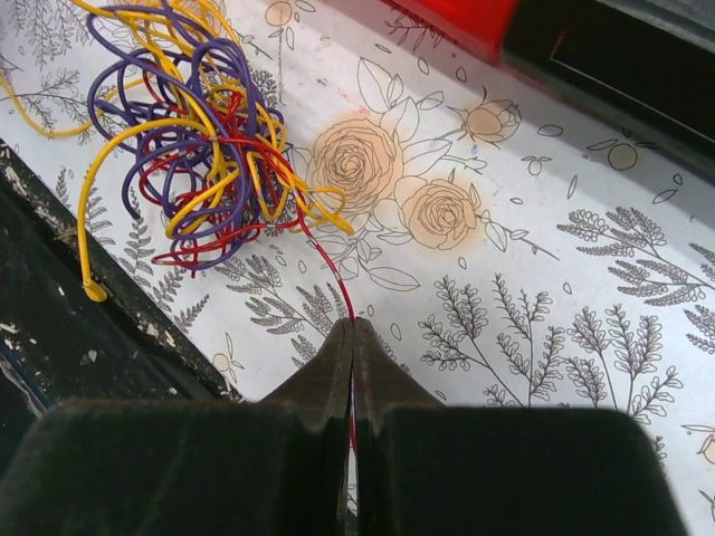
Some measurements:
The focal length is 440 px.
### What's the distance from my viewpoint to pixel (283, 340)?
18.7 cm

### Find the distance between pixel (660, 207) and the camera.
14.6 cm

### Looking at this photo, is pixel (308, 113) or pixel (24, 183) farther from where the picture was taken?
pixel (24, 183)

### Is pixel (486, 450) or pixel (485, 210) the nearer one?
pixel (486, 450)

